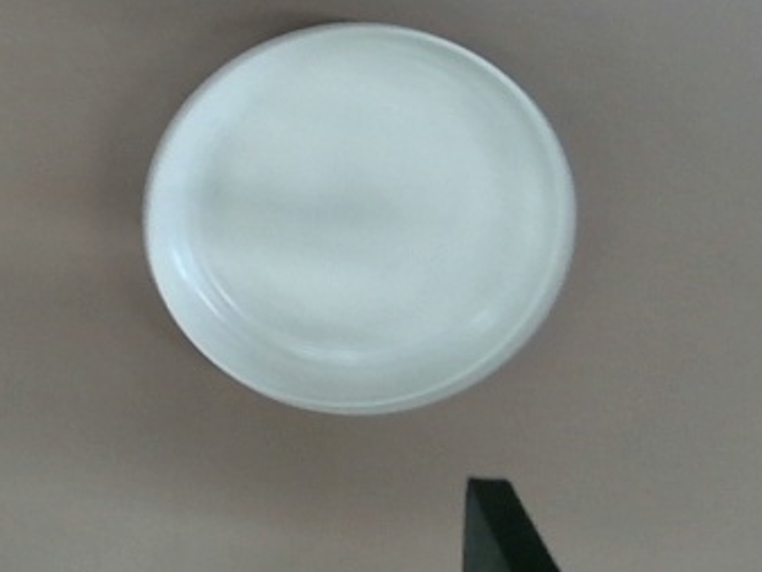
How far past the fingertips, in the pointing direction, is the beige plate @ (x=358, y=215)? To be level with the beige plate @ (x=358, y=215), the gripper must still advance 0.265 m.
To grab the beige plate @ (x=358, y=215), do I steer left or right? For alignment with the beige plate @ (x=358, y=215), the direction of travel is right.
Does the robot need to move its hand up or down, as its camera sees things, to point at the beige plate @ (x=358, y=215)? To aim directly at the beige plate @ (x=358, y=215), the end effector must shift, in its own camera frame, up.
